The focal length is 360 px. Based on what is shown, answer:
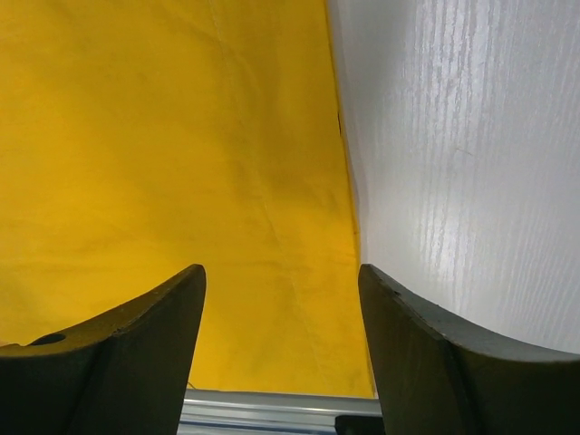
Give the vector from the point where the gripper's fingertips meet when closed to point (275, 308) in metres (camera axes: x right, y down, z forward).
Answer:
(-0.006, 0.041, 0.097)

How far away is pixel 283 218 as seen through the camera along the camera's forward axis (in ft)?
0.620

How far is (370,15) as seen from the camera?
0.402ft

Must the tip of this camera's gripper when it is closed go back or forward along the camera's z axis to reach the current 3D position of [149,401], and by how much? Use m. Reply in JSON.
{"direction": "back", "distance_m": 0.060}

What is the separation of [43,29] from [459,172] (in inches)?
7.21

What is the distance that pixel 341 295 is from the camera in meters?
0.226

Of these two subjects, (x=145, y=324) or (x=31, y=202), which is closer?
(x=145, y=324)

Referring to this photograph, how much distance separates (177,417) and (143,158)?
0.390ft

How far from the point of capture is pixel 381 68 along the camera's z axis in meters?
0.134

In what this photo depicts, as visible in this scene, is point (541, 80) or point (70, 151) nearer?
point (541, 80)

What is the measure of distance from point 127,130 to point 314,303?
0.151 m

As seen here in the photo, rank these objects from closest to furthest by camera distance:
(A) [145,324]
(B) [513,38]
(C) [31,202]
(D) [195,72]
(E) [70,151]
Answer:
(A) [145,324], (B) [513,38], (D) [195,72], (E) [70,151], (C) [31,202]

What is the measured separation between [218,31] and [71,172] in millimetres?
116

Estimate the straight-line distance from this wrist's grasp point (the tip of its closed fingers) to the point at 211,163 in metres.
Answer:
0.063

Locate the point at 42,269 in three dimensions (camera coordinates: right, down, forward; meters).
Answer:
(-0.180, 0.036, 0.255)

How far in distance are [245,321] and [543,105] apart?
0.218 meters

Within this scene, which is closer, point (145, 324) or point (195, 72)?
point (145, 324)

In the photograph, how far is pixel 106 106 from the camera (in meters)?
0.159

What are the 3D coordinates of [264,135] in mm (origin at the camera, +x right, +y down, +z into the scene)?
(-11, -38, 157)

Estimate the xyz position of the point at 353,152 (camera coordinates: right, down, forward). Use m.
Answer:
(0.029, -0.031, 0.160)

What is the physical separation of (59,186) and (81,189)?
0.013 m

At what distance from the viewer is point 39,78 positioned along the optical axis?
0.505 feet

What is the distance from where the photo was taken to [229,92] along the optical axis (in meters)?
0.146

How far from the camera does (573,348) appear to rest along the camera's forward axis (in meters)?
0.237

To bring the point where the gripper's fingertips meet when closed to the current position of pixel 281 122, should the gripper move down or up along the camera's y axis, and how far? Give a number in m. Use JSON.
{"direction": "up", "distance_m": 0.062}

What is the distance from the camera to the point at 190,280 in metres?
0.125

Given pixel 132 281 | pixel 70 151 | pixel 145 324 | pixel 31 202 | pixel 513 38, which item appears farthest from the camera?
pixel 132 281
